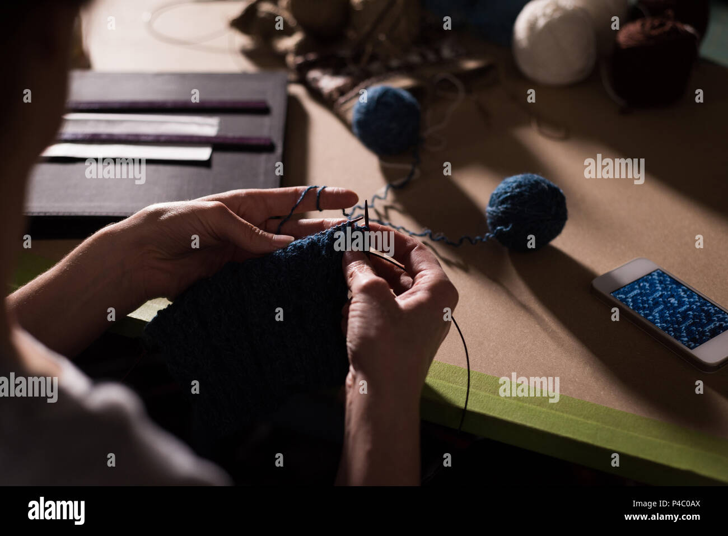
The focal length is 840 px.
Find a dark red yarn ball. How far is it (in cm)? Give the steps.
Location: (653, 60)
Endpoints: (628, 103), (677, 21)
Size in pixels = √((677 - 628)² + (103 - 21)²) = 96 px
Actual size ≈ 10.5 cm
Distance from the camera = focal length · actual size / size in pixels = 840 · 10.5 / 96 = 91.9 cm
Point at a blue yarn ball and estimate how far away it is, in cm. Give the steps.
Location: (526, 211)
Endpoints: (488, 223), (565, 200)
Size in pixels = √((565 - 488)² + (223 - 200)²) = 80 px
Actual size ≈ 7.2 cm
Distance from the camera = focal length · actual size / size in pixels = 840 · 7.2 / 80 = 75.6 cm
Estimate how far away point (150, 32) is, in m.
1.200
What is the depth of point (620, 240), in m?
0.786
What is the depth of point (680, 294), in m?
0.715
